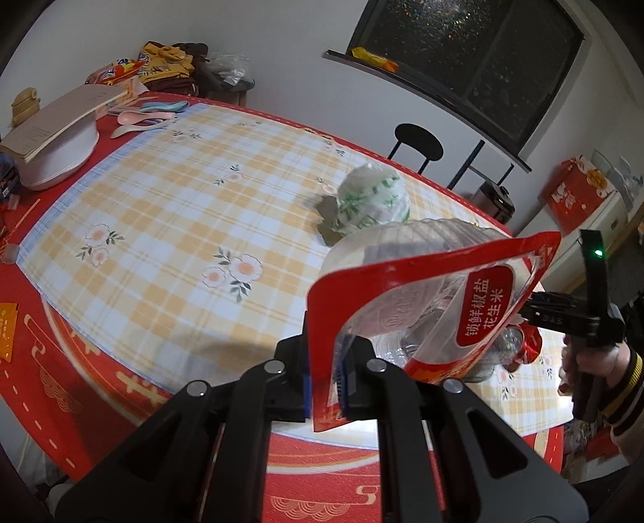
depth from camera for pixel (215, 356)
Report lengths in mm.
206 mm
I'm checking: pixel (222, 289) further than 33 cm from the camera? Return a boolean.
false
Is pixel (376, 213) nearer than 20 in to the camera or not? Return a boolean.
true
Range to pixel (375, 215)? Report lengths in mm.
297 mm
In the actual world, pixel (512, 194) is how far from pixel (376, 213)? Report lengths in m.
1.852 m
